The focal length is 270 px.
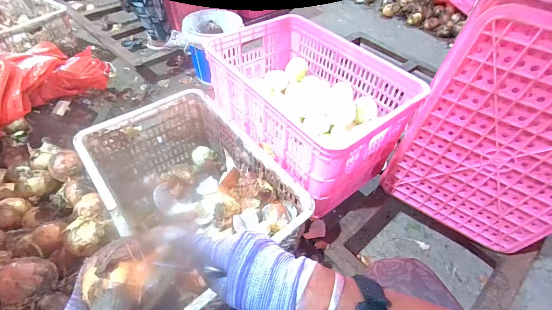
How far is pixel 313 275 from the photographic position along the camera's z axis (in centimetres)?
26.6

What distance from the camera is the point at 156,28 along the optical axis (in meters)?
1.21

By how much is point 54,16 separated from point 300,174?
129.6cm

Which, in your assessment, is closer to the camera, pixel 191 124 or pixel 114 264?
pixel 114 264

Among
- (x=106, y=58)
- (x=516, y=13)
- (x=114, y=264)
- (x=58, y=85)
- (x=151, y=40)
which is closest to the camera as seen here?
(x=114, y=264)

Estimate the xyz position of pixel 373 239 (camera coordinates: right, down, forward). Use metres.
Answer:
(0.296, 0.255, 0.825)

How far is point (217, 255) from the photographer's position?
0.26 metres

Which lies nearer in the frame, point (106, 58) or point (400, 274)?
point (400, 274)

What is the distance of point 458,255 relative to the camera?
814 mm

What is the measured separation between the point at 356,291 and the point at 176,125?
73.5cm

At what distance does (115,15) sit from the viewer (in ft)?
5.41

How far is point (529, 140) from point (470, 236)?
1.021 ft

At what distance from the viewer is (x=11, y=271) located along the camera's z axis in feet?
1.60

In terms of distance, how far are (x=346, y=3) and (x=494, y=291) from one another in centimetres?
206.5

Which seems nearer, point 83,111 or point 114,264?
point 114,264

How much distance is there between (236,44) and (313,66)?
0.894 feet

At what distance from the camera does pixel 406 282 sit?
31.9cm

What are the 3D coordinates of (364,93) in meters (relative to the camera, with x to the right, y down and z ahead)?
(0.263, -0.184, 0.808)

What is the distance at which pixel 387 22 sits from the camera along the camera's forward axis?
1940 mm

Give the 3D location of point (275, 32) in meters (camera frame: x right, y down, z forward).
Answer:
(-0.002, -0.404, 0.893)

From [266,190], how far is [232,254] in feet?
1.37

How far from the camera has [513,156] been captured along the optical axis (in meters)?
0.54

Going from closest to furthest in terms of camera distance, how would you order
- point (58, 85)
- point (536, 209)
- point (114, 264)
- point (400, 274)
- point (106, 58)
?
1. point (114, 264)
2. point (400, 274)
3. point (536, 209)
4. point (58, 85)
5. point (106, 58)
